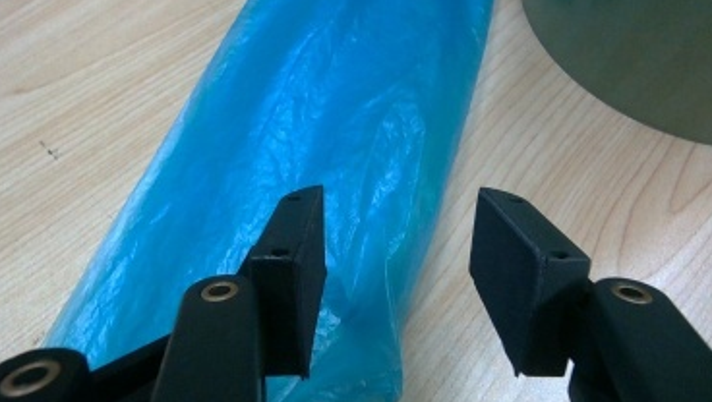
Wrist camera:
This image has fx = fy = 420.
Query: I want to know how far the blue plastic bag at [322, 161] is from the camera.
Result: approx. 6.1 inches
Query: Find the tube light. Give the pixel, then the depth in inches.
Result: This photo doesn't show any tube light.
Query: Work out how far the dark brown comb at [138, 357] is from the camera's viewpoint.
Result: The camera can't see the dark brown comb from here.
